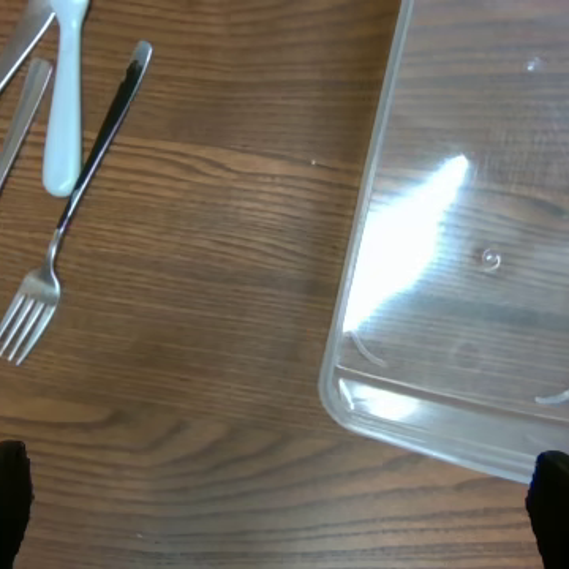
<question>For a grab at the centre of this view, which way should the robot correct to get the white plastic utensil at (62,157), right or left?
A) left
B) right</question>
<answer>A</answer>
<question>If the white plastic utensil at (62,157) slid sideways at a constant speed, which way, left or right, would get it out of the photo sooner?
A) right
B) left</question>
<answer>B</answer>
